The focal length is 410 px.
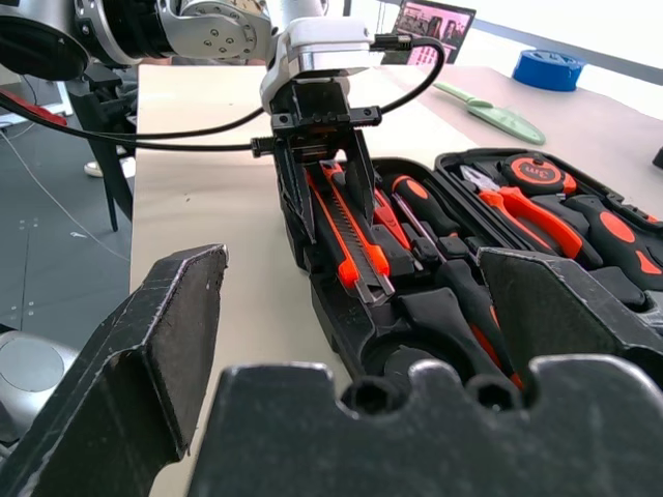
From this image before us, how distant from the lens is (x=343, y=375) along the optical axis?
0.226 m

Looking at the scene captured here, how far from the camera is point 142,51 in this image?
1.023 ft

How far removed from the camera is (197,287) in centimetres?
8.1

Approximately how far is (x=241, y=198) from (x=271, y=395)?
1.046 feet

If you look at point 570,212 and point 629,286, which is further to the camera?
point 570,212

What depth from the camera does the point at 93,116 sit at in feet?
2.934

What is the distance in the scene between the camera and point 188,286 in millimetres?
75

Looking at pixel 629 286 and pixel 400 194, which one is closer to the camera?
pixel 629 286

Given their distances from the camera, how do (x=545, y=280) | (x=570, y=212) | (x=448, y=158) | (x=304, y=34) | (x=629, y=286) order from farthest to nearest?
(x=448, y=158)
(x=570, y=212)
(x=629, y=286)
(x=304, y=34)
(x=545, y=280)

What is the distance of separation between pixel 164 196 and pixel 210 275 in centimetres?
28.8

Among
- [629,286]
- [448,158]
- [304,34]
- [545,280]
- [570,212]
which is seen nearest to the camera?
[545,280]

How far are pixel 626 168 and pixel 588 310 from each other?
54.2cm

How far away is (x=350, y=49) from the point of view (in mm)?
226

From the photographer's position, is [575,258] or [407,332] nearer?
[407,332]

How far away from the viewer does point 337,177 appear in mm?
292

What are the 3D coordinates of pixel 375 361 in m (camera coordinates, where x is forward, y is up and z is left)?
(0.214, -0.061, -0.024)

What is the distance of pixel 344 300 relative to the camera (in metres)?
0.235

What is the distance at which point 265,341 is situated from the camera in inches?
9.45

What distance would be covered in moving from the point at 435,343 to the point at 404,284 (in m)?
0.055

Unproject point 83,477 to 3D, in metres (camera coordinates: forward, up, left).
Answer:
(0.056, -0.032, 0.034)

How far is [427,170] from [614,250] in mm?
156

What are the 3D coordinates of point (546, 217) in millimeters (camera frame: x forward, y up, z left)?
(324, 21, -171)

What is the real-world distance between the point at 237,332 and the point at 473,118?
486 millimetres
